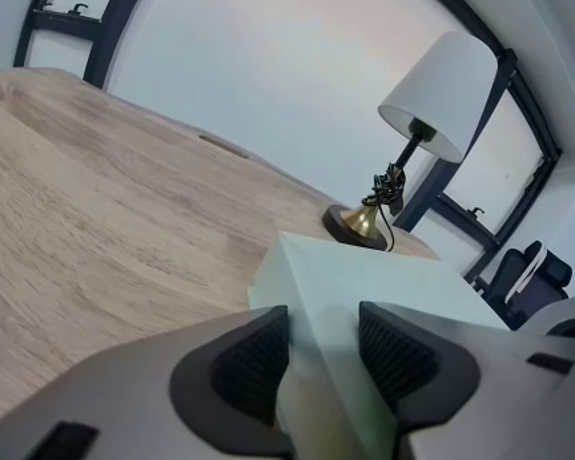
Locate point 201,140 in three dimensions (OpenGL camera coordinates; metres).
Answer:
(-0.186, 0.185, -0.392)

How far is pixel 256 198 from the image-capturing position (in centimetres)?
30.1

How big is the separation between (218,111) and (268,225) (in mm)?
699

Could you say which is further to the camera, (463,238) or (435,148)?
(463,238)

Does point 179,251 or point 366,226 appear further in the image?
point 366,226

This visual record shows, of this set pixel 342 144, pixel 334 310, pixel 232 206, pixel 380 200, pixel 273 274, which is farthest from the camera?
pixel 342 144

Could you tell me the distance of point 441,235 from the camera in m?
0.95

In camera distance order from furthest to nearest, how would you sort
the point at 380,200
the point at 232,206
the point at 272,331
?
the point at 380,200 → the point at 232,206 → the point at 272,331

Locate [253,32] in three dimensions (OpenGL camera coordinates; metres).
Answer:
(-0.158, 0.727, -0.553)

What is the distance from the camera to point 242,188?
310 millimetres

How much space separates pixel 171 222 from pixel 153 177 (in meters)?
0.08

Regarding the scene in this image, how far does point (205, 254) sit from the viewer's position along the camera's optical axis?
0.17 metres

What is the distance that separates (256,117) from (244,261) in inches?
28.18

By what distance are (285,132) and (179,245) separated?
71.1 cm

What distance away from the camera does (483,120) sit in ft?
1.86

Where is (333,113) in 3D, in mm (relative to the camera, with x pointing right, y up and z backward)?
(171, 460, -696)

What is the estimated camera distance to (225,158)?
0.37 metres

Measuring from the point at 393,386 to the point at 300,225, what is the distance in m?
0.25

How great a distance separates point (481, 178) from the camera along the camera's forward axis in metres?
0.76

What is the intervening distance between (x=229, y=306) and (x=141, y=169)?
0.20 m

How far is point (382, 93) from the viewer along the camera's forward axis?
0.64 m

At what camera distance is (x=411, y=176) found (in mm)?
804

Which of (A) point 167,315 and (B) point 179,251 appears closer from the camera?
(A) point 167,315
